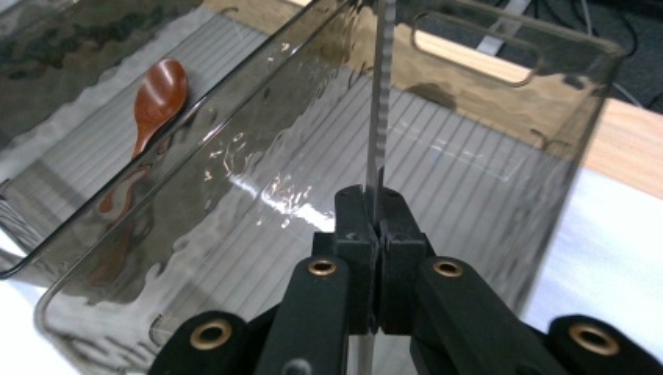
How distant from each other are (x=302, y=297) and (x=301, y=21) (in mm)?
188

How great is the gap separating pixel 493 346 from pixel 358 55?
0.809ft

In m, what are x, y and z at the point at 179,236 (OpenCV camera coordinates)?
(-0.087, 0.028, 0.193)

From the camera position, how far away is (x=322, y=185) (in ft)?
0.769

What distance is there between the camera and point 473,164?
235 mm

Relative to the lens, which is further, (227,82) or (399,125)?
(399,125)

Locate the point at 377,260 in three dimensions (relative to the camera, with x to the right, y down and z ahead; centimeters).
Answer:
(1.1, 1.7, 7.9)

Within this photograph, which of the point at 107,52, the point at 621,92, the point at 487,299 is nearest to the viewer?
the point at 487,299

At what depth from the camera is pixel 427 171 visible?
0.772 ft

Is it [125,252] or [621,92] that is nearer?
[125,252]

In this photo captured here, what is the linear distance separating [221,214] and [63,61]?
185 mm

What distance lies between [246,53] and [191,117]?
0.154m

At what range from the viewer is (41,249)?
0.142 m

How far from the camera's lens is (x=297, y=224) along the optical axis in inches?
8.67

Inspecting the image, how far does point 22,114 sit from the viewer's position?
253 millimetres

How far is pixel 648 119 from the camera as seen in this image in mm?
247

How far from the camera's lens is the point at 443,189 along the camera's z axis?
0.746 ft
